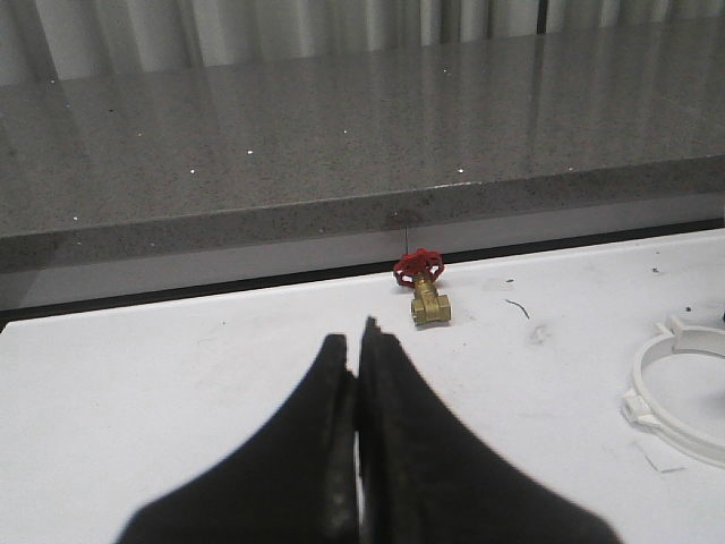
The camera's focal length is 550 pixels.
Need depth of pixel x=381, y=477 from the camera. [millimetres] 80 mm.
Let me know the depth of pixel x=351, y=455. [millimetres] 83 mm.
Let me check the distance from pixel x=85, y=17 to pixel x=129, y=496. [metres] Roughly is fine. 0.91 m.
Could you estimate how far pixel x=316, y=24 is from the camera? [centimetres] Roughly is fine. 105 cm.
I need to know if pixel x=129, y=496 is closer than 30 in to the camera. Yes.
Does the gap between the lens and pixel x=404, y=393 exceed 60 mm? Yes.
